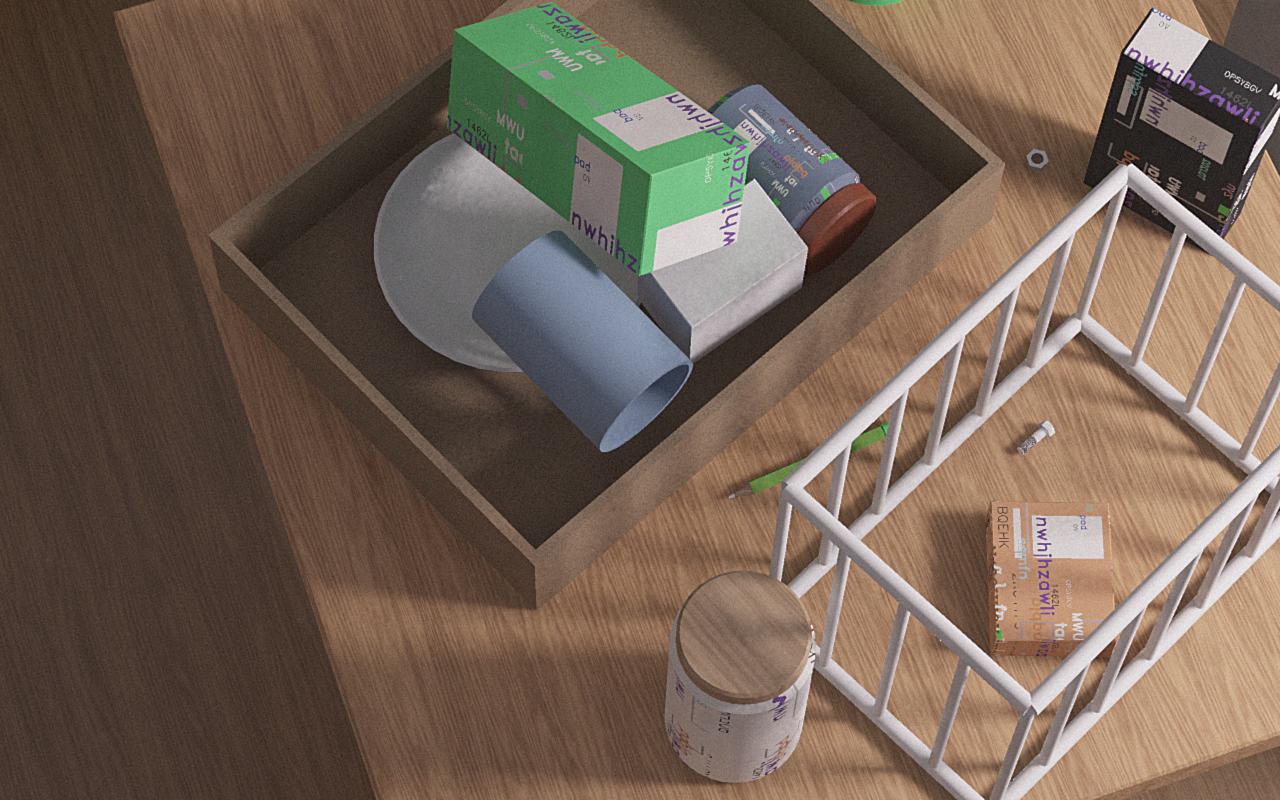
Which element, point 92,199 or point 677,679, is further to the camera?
point 92,199

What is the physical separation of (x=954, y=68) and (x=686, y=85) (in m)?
0.179

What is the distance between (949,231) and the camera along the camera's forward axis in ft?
6.822

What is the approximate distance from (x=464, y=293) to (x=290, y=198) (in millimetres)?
127

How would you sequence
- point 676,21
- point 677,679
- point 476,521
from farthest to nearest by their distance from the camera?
1. point 676,21
2. point 476,521
3. point 677,679

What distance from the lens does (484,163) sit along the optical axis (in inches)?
83.44

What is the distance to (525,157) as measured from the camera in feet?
6.561

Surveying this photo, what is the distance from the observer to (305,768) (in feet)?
8.574

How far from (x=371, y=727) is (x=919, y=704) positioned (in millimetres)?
332

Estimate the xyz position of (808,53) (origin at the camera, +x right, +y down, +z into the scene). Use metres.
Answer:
(0.111, -0.229, 2.163)

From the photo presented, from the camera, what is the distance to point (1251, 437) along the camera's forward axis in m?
2.017

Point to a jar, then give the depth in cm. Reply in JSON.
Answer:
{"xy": [798, 174], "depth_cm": 205.5}

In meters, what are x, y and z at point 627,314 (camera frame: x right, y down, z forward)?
(-0.007, -0.051, 1.945)

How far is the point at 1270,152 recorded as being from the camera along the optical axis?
281.8 cm

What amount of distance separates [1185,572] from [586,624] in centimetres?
37.5

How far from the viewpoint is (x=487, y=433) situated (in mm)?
2058

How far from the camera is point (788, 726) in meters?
1.903

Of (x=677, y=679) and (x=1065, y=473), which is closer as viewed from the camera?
(x=677, y=679)
